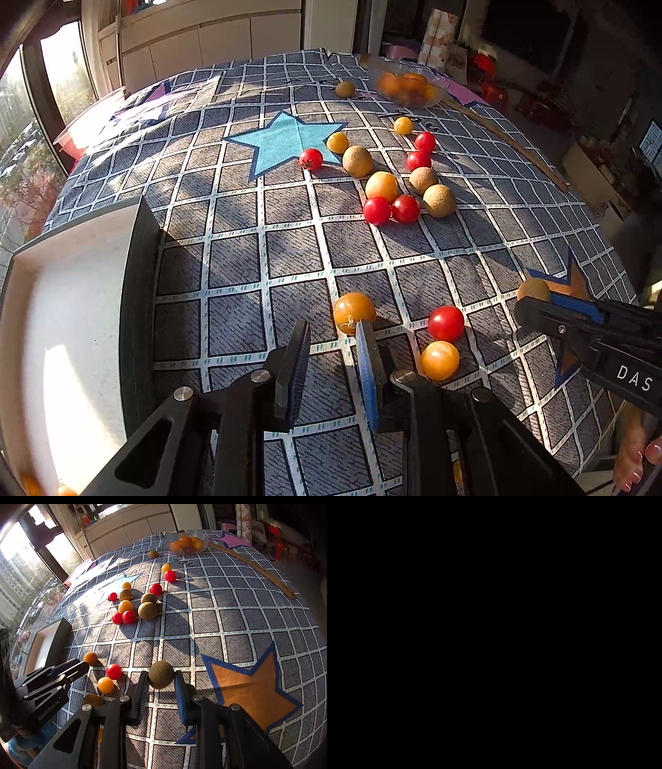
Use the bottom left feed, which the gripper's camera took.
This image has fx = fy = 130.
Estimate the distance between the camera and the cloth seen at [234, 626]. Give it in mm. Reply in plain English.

The cloth seen at [234, 626] sits about 144 millimeters away.

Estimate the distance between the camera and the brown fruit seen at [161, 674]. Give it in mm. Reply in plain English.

The brown fruit seen at [161, 674] sits about 108 millimeters away.

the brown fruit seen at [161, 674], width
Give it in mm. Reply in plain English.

The brown fruit seen at [161, 674]: about 23 millimeters.

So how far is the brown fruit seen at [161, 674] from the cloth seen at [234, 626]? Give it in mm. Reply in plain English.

Just about 115 millimeters.

